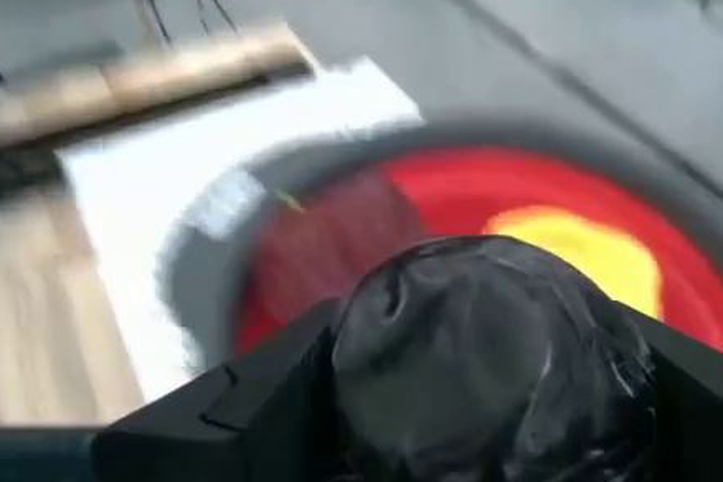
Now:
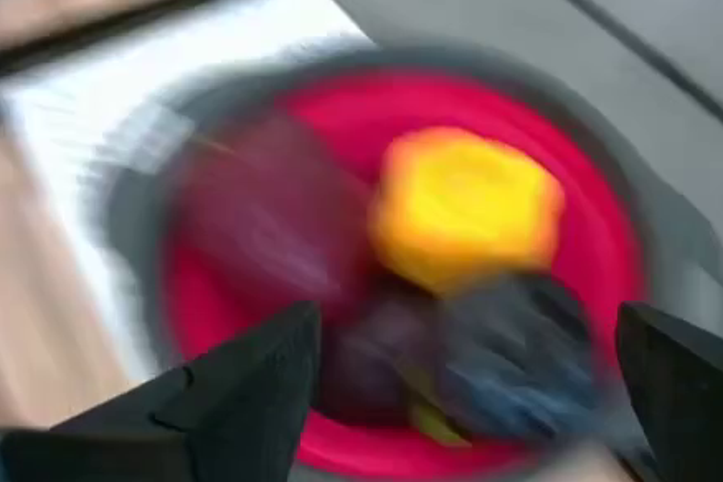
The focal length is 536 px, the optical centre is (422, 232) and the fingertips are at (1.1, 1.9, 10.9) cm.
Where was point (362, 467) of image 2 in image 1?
out of view
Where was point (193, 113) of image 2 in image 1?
[274, 175]
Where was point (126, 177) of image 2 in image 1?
[193, 234]
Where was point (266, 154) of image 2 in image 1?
[356, 218]
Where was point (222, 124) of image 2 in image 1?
[308, 185]
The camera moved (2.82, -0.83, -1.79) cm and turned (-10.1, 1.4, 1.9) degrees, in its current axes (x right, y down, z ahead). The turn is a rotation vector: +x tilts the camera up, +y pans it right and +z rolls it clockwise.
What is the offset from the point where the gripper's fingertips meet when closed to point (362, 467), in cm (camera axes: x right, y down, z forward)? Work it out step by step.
Same point in image 1: out of view, so can't triangulate
Depth: about 16.4 cm
Right of the camera = (x - centre x) * depth / focal length = (362 - 422) * 16.4 / 536 = -1.8 cm
Down from the camera = (y - centre y) * depth / focal length = (467 - 232) * 16.4 / 536 = 7.2 cm
From the fingertips = (right, down, depth) - fingertips = (-1.8, 7.2, 16.4) - (1.1, 1.9, 10.9) = (-2.9, 5.3, 5.5) cm
Would the fingertips close on that exact spot? no
